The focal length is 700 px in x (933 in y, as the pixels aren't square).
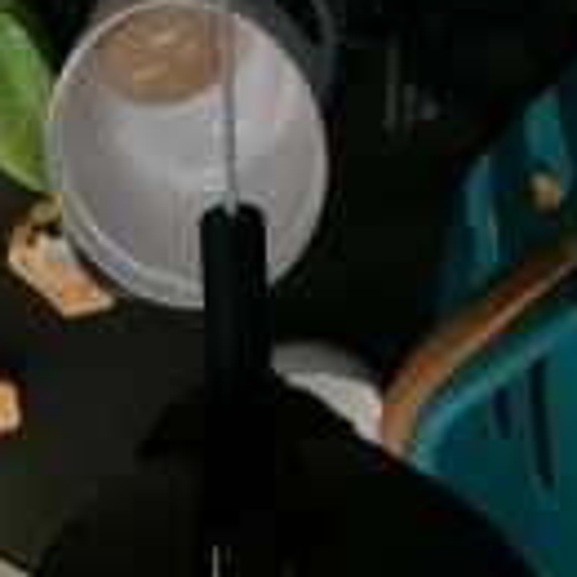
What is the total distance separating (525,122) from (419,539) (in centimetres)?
27.0

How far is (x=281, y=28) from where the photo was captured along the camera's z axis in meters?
0.26

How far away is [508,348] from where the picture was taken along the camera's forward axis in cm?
24.0

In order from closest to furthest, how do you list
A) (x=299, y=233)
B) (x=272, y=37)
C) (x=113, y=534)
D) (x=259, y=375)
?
(x=113, y=534), (x=259, y=375), (x=272, y=37), (x=299, y=233)

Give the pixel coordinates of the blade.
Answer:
(228, 122)

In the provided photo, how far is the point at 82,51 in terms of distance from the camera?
0.26 metres

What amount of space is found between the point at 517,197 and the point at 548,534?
13.1 centimetres

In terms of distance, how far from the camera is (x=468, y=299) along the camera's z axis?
0.839 feet

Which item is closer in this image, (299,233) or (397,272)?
(299,233)

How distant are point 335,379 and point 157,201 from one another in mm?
126

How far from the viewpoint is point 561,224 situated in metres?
0.24

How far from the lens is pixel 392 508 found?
92 mm

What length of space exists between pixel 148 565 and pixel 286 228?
0.803 ft

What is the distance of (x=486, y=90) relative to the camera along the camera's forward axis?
33.9cm

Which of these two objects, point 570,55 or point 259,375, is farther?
point 570,55

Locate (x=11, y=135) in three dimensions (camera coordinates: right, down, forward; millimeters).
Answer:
(-124, -51, 301)

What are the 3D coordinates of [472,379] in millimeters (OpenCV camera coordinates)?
(63, 24, 248)

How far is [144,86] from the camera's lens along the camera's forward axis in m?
0.29
